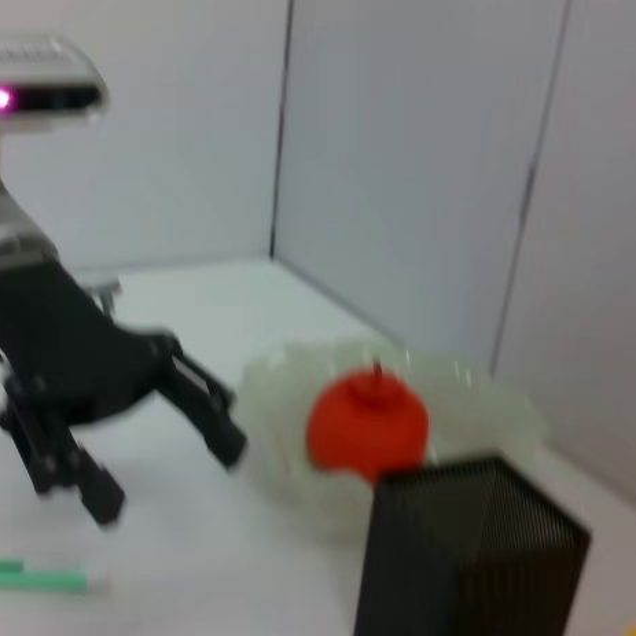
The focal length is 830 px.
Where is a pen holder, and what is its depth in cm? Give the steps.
Location: (441, 557)
Endpoints: (367, 546), (588, 546)
Span in the image = 588 - 367 = 221 px
Real span: about 10.1 cm
Distance = focal length * real span / span in the image = 830 * 10.1 / 221 = 37.9 cm
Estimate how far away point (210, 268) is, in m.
0.985
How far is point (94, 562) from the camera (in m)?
0.496
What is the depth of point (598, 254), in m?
0.585
